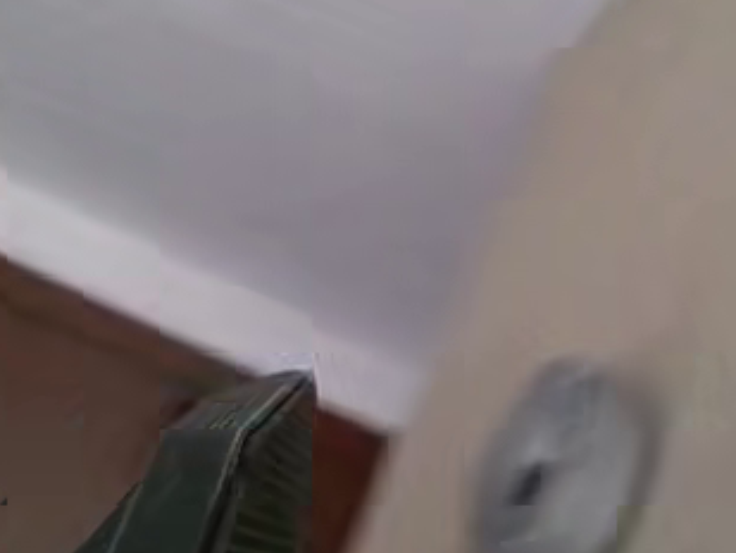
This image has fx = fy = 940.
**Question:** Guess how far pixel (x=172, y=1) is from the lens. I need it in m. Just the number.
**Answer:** 0.903

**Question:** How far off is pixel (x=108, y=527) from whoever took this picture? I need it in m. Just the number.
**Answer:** 0.073

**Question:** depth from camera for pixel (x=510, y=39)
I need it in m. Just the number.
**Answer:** 0.817

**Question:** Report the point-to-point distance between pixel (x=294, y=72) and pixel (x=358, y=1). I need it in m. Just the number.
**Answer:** 0.113

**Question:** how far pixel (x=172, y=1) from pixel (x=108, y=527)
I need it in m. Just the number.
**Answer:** 0.889

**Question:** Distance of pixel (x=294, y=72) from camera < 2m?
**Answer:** Yes.

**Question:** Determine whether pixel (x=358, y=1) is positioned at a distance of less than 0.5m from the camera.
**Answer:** No.

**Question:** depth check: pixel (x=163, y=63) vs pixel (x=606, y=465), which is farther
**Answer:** pixel (x=163, y=63)

